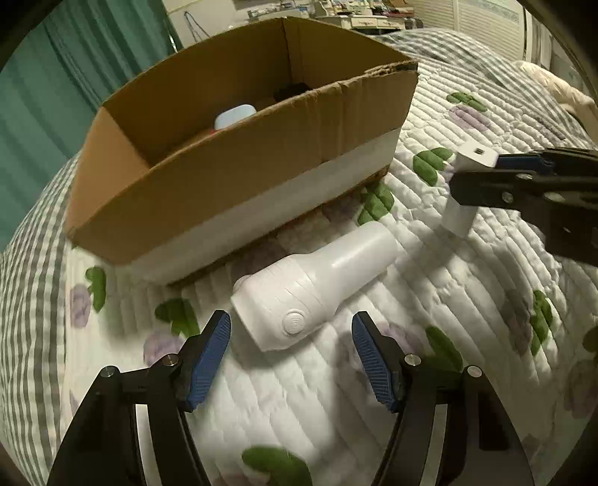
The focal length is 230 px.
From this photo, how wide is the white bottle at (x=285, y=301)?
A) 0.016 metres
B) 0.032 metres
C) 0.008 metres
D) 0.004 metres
B
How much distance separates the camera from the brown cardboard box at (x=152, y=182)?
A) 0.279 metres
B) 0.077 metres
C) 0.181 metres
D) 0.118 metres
B
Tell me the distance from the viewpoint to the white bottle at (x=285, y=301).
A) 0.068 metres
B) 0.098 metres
B
